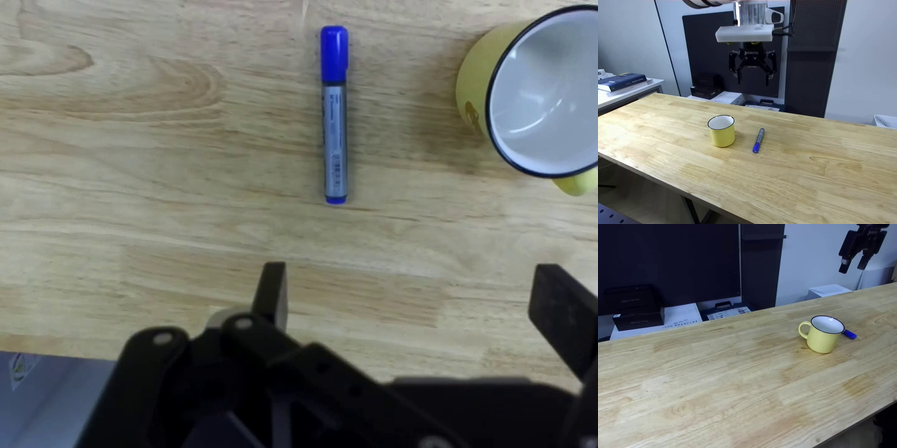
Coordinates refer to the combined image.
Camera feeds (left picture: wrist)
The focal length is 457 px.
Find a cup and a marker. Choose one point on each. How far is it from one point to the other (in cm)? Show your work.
Cup: pixel (566, 93), depth ≈ 32.7 cm
Marker: pixel (335, 128), depth ≈ 33.4 cm
Offset across the image ≈ 16.7 cm
Depth offset = 33.4 - 32.7 = 0.7 cm
Straight-line distance = √(offset across the image² + depth offset²) = √(16.7² + 0.7²) = 16.7 cm
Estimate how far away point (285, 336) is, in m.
0.111
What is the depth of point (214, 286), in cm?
40.0
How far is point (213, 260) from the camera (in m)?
0.390
